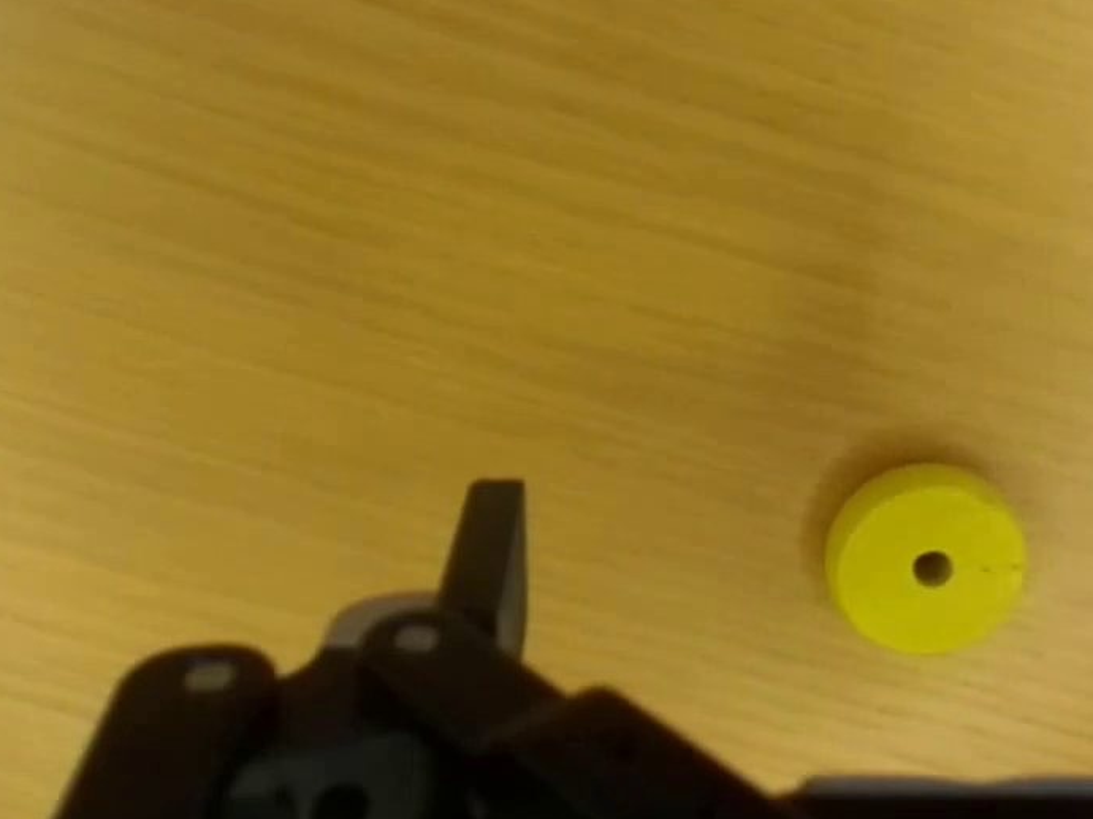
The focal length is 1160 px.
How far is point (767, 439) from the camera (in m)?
0.22
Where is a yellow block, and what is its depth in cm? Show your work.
Pixel: (919, 604)
Edge pixels: (822, 558), (1025, 558)
Apparent size = 1025 − 822 = 203 px
Physical size ≈ 3.8 cm
Distance from the camera = focal length × physical size ÷ apparent size = 1160 × 3.8 ÷ 203 = 21.7 cm
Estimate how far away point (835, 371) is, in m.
0.22
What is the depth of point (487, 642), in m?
0.11
